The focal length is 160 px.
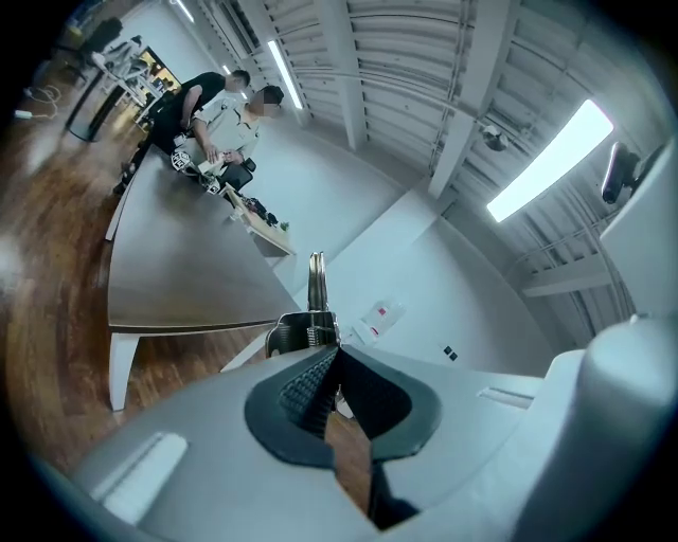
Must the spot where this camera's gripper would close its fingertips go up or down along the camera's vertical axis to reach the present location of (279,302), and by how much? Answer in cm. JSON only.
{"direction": "down", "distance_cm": 10.9}

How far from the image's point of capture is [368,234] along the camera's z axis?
6.544 feet

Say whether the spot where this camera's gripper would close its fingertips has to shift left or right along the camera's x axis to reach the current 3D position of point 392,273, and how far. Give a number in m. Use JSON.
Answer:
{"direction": "right", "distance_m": 0.680}

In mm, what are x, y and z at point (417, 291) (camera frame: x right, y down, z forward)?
(998, 288, 1875)

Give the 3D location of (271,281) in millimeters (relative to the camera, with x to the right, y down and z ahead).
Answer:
(-369, 69, 855)

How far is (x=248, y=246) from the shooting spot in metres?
0.926

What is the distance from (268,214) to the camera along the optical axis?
2170 millimetres

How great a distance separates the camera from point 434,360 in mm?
1679

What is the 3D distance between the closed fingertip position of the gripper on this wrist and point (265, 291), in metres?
0.687

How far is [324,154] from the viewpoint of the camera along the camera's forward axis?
2591 millimetres

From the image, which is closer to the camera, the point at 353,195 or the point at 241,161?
the point at 241,161

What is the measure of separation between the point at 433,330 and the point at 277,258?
2.436 metres

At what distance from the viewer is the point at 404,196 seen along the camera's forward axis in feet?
6.497

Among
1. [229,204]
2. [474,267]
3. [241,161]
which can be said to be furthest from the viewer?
[474,267]

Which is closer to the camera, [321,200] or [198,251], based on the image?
[198,251]

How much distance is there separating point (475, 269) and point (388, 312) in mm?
1352

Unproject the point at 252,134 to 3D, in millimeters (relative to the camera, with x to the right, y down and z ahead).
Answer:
(-648, -1019, 924)

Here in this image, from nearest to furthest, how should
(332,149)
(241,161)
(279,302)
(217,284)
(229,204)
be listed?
(217,284) < (279,302) < (241,161) < (229,204) < (332,149)

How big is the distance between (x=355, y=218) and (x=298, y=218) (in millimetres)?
906

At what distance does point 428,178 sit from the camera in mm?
1951

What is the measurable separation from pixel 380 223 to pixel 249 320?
6.184ft

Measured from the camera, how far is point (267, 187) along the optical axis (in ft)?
8.818

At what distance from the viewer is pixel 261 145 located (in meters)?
3.021

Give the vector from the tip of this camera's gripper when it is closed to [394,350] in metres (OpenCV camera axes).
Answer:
(0.690, 0.965, 1.686)

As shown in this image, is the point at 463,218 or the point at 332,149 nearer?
the point at 463,218

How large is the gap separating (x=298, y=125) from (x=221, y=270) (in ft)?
13.595

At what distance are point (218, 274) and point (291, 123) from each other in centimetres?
439.9
